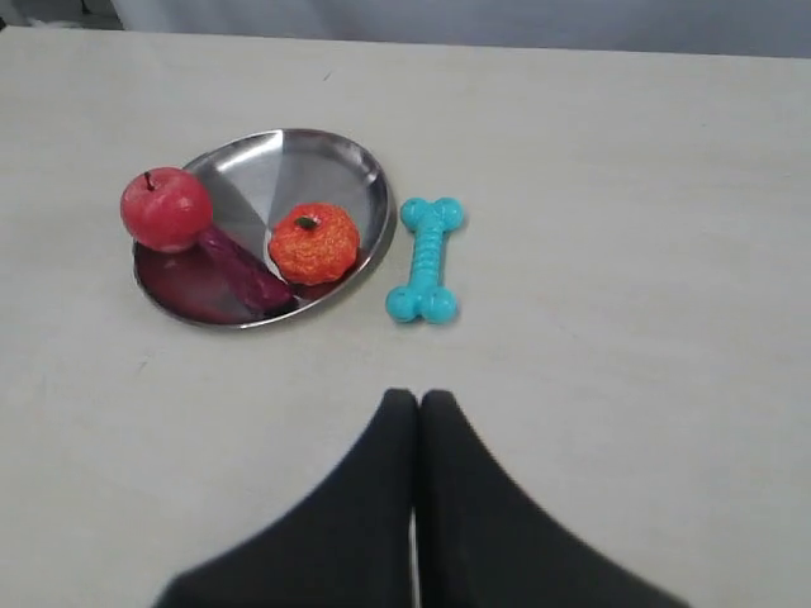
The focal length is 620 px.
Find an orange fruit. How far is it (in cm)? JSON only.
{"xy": [313, 242], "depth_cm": 54.2}
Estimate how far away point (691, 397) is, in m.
0.46
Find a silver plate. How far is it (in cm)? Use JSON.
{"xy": [285, 157], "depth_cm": 68.6}
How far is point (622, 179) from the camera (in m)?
0.60
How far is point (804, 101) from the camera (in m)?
0.62
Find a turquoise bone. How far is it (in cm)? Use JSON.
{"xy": [427, 260], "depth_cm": 54.5}
